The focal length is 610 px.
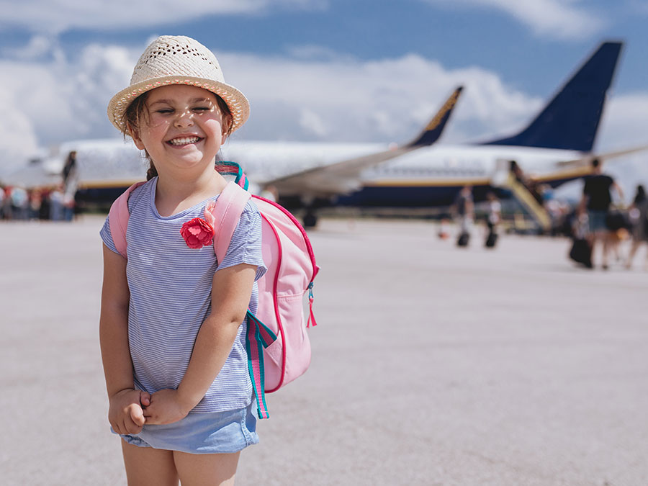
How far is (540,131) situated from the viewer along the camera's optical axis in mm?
32969

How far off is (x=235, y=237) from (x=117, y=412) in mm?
494

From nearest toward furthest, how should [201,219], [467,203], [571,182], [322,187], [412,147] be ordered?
[201,219] < [467,203] < [412,147] < [322,187] < [571,182]

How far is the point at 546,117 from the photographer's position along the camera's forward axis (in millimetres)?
32781

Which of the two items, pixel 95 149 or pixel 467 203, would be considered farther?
pixel 95 149

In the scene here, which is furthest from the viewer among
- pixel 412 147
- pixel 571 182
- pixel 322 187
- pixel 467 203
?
pixel 571 182

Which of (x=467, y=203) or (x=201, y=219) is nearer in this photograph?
(x=201, y=219)

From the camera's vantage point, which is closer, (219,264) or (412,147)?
(219,264)

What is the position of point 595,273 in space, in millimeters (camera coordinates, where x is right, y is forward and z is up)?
(4592, 10281, -512)

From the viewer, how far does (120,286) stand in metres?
1.51

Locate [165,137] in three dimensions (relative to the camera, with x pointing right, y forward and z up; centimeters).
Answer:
(-37, 144, 25)

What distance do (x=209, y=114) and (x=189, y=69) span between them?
0.12 m

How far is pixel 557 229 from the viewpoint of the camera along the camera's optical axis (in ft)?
81.7

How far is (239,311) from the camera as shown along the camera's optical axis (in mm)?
1393

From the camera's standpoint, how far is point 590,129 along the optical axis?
32.4 m

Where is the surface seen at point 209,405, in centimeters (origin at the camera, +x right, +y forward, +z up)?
(-27, 143, -38)

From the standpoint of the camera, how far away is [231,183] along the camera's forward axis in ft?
4.80

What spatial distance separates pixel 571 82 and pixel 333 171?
16041 mm

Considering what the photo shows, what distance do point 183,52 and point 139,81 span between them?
123 mm

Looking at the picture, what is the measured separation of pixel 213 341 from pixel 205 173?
1.34 ft

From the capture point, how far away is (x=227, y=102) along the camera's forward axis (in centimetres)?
150

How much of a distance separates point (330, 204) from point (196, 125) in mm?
23856

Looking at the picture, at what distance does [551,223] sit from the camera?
25188mm
